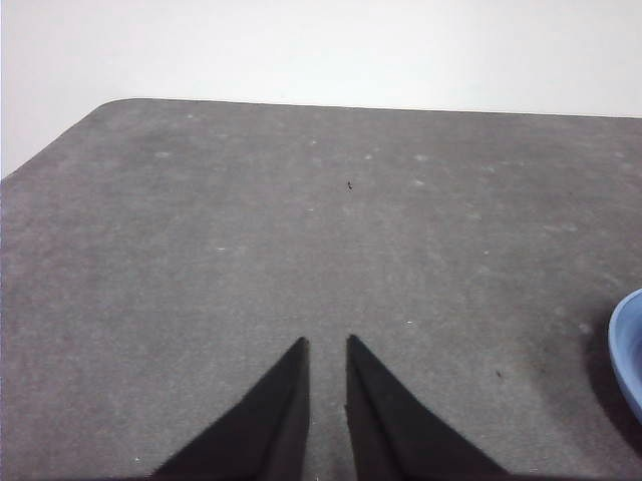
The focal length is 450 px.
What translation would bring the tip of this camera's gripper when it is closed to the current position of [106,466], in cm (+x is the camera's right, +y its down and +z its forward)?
(-10.5, 7.7, 9.2)

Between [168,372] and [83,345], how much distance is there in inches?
2.34

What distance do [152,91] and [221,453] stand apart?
2.332ft

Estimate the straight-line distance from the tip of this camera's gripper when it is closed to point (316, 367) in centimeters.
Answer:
15.5

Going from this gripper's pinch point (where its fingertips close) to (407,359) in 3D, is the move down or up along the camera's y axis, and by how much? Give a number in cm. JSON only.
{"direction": "down", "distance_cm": 4.3}

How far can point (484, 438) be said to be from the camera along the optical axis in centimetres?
23.6

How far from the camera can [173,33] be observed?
645mm

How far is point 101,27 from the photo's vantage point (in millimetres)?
637

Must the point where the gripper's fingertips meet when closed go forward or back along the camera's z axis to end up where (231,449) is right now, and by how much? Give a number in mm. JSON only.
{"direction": "back", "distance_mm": 50}

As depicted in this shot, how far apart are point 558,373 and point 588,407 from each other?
1.00 inches

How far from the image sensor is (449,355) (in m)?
0.28

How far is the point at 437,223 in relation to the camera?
0.42 meters

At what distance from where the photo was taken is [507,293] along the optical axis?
0.34 metres

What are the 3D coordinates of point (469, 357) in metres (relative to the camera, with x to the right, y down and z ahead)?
(0.088, 0.072, 0.283)

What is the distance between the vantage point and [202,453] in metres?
0.07

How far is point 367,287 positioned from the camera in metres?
0.34

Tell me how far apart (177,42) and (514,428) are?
64.2 centimetres

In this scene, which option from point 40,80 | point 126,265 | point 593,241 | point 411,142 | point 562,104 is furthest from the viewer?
point 562,104

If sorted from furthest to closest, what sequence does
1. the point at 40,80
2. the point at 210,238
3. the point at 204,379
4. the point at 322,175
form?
the point at 40,80, the point at 322,175, the point at 210,238, the point at 204,379

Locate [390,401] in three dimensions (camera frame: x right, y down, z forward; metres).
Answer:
(0.012, 0.030, 0.086)

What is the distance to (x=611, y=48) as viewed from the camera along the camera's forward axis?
67.8 centimetres

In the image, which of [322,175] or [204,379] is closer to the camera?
[204,379]

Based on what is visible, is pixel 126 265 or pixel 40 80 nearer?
pixel 126 265

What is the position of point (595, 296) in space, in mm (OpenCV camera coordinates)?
(199, 41, 341)

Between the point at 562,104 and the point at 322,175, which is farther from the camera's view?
the point at 562,104

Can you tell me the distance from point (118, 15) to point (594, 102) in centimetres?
72.0

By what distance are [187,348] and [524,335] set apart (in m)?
0.22
